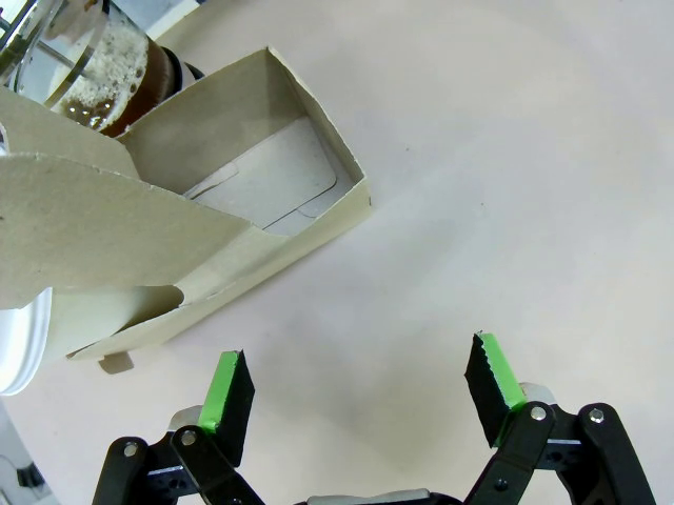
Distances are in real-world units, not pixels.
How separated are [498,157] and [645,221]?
12.3cm

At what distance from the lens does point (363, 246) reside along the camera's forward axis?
238mm

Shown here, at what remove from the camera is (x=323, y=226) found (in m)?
0.19

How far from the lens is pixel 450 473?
222mm

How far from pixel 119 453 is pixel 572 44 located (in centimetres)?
35.3

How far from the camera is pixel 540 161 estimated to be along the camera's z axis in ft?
0.73

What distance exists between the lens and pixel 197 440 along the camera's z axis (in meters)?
0.09

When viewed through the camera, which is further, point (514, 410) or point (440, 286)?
point (440, 286)

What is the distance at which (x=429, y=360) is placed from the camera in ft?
0.75

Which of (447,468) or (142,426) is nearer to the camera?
(447,468)

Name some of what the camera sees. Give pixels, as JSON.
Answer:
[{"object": "carrier", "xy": [96, 242]}]

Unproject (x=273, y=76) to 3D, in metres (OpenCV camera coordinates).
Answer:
(-0.033, -0.096, 0.184)

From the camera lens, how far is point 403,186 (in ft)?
0.77

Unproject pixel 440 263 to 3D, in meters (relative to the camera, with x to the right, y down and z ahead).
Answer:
(0.064, 0.003, 0.230)

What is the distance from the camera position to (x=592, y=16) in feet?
0.72

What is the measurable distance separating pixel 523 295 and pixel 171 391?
0.25 m

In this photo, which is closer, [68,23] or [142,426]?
[68,23]

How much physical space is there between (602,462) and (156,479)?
118mm
